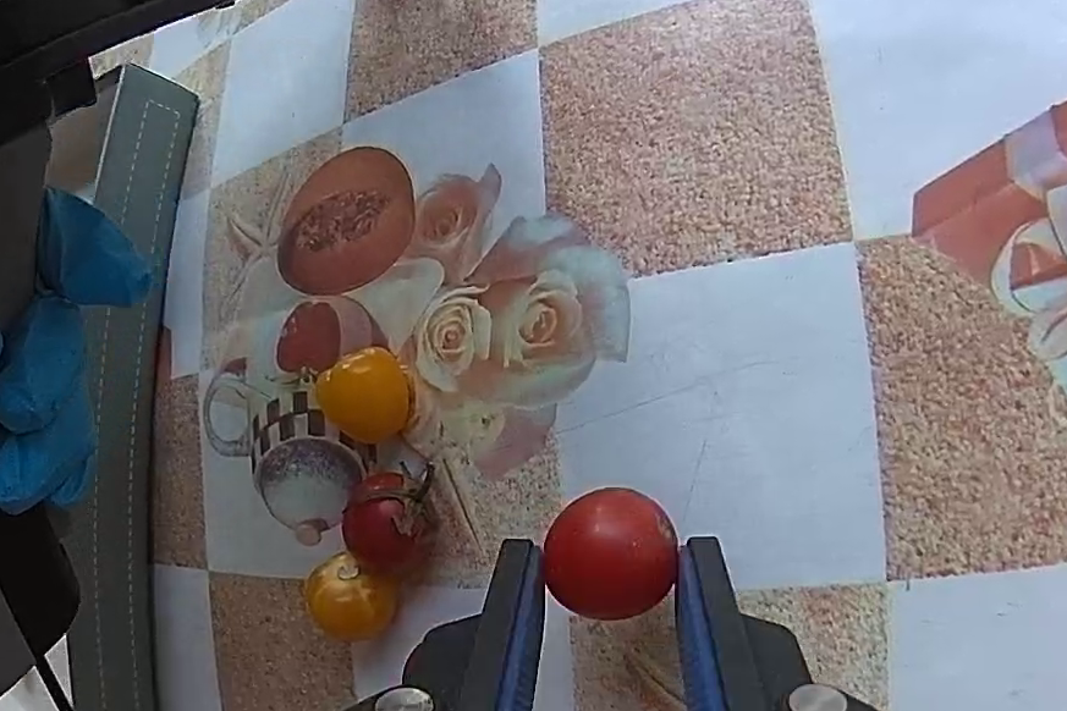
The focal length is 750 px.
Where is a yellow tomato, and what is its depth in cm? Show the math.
Position in the image: (362, 392)
Endpoints: (342, 356), (390, 436)
Size in pixels = √((390 - 342)² + (436 - 356)²) = 93 px
Physical size ≈ 2.1 cm
Distance from the camera = focal length · physical size / size in pixels = 750 · 2.1 / 93 = 16.9 cm
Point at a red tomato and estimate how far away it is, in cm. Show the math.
Position in the image: (612, 546)
Endpoints: (609, 488), (609, 619)
Size in pixels = 619 - 488 = 131 px
Physical size ≈ 2.2 cm
Distance from the camera = focal length · physical size / size in pixels = 750 · 2.2 / 131 = 12.6 cm
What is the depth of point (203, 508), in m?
0.213
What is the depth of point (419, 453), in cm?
17.5
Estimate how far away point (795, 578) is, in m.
0.135
